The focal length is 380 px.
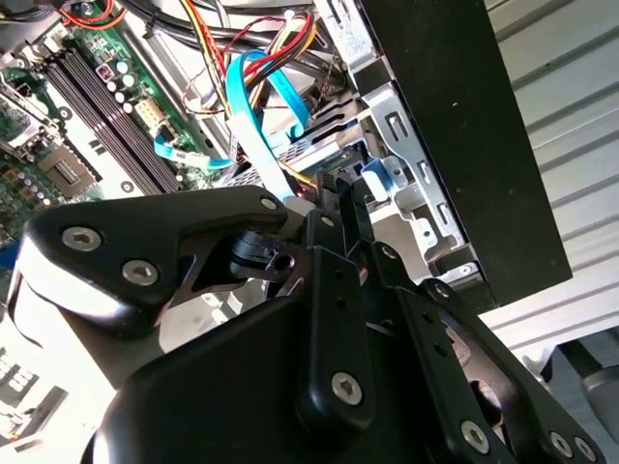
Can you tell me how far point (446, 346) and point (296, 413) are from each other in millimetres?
42

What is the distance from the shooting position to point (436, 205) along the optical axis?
165mm

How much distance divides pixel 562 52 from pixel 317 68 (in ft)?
0.636

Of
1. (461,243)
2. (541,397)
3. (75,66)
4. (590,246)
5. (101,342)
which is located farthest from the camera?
(590,246)

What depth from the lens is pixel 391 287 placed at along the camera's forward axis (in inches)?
4.21

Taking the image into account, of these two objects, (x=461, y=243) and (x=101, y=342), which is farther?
(x=461, y=243)

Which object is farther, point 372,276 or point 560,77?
point 560,77

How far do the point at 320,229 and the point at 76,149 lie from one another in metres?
0.295

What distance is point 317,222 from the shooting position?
0.118 meters

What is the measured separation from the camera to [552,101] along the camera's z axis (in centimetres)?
30.0

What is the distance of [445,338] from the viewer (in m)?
0.091

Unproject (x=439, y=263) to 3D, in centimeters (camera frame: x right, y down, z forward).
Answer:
(6.1, 1.6, 17.9)

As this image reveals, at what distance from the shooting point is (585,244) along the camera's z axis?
361 mm

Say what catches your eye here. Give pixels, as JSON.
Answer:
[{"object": "flat blue cable", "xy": [250, 137]}]

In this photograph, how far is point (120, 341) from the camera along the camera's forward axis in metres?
0.070

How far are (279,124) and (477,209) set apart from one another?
177 millimetres

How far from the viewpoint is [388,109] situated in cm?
14.6

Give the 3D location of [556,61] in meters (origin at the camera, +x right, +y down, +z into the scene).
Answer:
(0.187, -0.127, 0.285)
